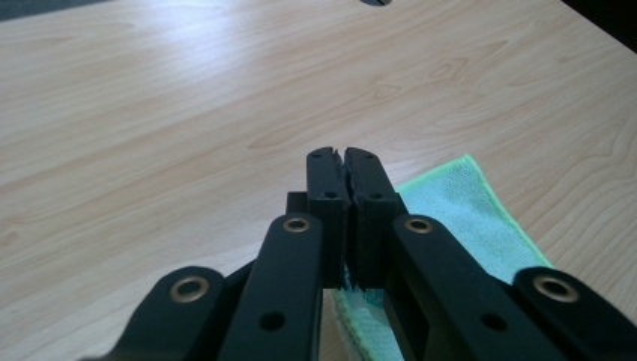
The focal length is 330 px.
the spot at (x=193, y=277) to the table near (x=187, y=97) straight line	23 cm
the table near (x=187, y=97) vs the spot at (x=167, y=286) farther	the table near (x=187, y=97)
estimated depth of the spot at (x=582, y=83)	35 cm
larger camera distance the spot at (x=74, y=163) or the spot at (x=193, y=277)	the spot at (x=74, y=163)
